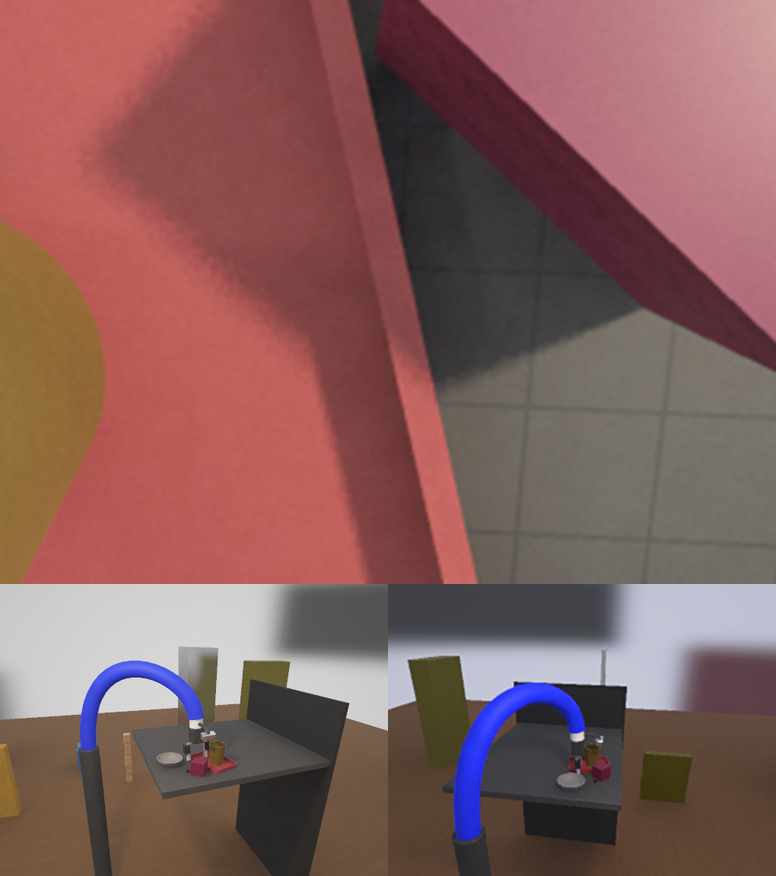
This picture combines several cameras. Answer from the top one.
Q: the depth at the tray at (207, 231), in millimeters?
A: 130mm.
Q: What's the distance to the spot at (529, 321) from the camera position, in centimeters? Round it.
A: 14cm.
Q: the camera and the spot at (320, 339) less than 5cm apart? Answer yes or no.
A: No.
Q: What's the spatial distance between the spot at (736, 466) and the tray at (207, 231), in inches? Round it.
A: 3in.
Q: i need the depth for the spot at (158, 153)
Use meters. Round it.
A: 0.13m.
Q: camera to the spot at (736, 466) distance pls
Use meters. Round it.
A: 0.14m.
